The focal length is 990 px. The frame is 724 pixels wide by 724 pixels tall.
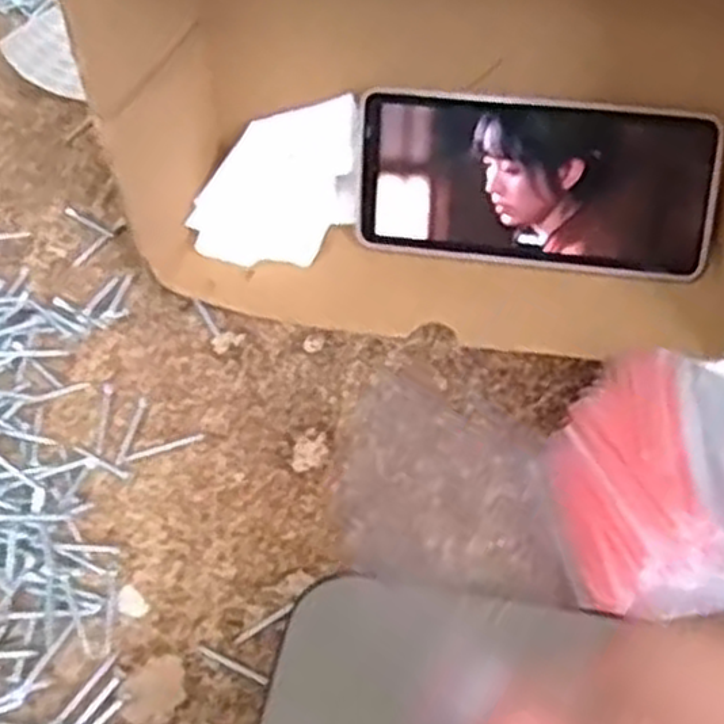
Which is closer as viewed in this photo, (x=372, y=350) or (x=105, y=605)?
(x=105, y=605)

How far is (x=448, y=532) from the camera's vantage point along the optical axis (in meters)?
0.401

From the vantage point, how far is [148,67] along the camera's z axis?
42.5 centimetres

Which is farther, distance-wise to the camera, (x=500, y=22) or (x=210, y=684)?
(x=500, y=22)

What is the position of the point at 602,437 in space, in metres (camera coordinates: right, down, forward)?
(0.094, 0.029, 0.383)

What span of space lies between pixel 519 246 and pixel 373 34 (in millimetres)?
120

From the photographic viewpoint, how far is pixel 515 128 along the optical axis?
446 mm

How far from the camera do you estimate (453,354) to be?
0.451m

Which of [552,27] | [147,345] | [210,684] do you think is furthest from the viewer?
[147,345]

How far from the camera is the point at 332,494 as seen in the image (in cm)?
41.5

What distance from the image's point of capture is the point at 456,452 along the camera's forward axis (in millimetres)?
423

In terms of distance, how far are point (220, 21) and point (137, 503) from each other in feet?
0.719

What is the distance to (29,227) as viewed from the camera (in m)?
0.518

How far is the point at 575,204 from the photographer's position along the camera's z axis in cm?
45.1

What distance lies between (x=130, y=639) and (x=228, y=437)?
0.298 ft

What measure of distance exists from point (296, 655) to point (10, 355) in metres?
0.206

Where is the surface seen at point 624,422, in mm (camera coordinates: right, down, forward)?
(102, 23, 381)

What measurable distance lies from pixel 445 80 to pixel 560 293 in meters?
0.115

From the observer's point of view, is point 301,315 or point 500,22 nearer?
point 500,22

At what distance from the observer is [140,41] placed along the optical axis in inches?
16.37

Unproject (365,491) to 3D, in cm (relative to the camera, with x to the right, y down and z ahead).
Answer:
(0.2, 5.2, 41.5)

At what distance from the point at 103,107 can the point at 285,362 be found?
5.31 inches

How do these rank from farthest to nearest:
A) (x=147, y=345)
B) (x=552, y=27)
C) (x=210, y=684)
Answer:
1. (x=147, y=345)
2. (x=552, y=27)
3. (x=210, y=684)
